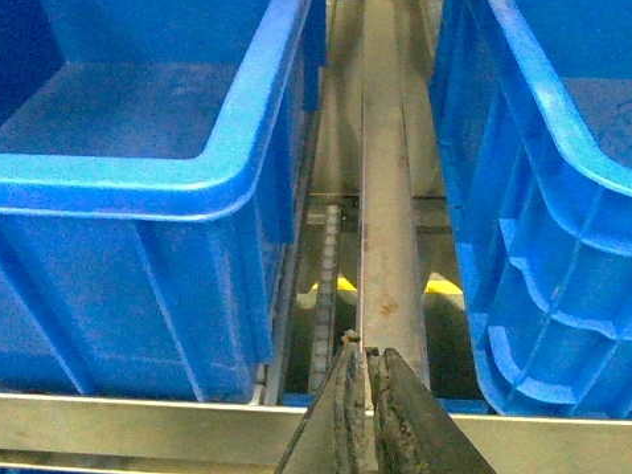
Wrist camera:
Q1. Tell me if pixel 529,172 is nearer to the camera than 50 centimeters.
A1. yep

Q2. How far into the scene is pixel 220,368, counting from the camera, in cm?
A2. approx. 26.4 centimeters

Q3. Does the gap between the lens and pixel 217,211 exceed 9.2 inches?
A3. nope

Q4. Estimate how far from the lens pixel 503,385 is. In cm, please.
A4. approx. 27.7 centimeters

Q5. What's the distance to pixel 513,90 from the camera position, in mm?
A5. approx. 252 millimeters

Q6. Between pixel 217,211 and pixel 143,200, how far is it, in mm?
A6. approx. 24 millimeters

